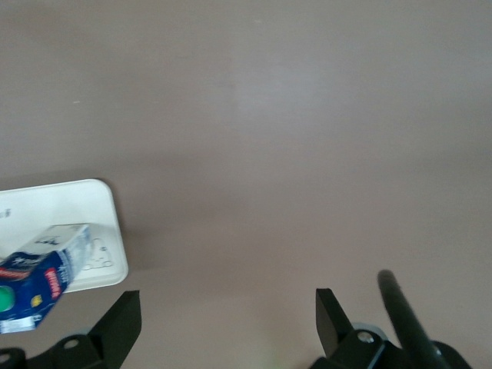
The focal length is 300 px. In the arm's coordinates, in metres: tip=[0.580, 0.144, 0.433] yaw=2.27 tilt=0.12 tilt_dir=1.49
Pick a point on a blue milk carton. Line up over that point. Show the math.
Blue milk carton: at (40, 270)
Spot straight below the gripper: (220, 171)
Gap right in the picture ≈ -0.261 m
Gap up in the picture ≈ -0.110 m
Picture right, in the arm's axes = (cos(yaw), sin(yaw)) = (cos(2.27), sin(2.27)) = (-0.644, 0.765)
Picture up, in the arm's axes = (-sin(yaw), cos(yaw)) = (-0.765, -0.644)
Move = gap right × picture right + gap up × picture up = -0.261 × (-0.644, 0.765) + (-0.110) × (-0.765, -0.644) = (0.252, -0.129) m
Goal = tip + move = (0.580, 0.144) + (0.252, -0.129) = (0.832, 0.015) m
Distance to move = √(0.252² + (-0.129)²) = 0.283 m
Already lined up (within 0.02 m)? 0.283 ≥ 0.02, so no
